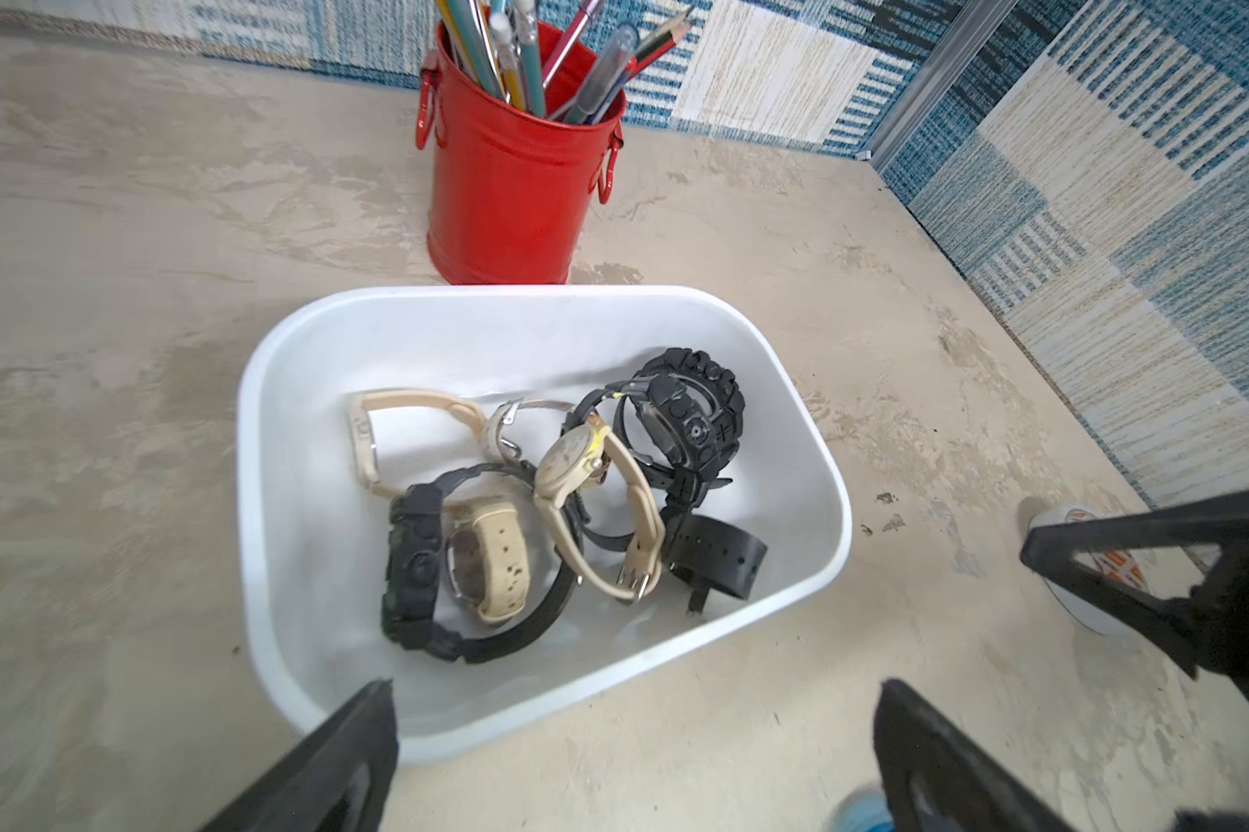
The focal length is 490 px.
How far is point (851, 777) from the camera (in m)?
0.237
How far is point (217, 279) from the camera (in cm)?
24.5
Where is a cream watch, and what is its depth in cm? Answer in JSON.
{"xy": [572, 459], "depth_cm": 19.1}
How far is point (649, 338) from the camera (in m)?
0.285
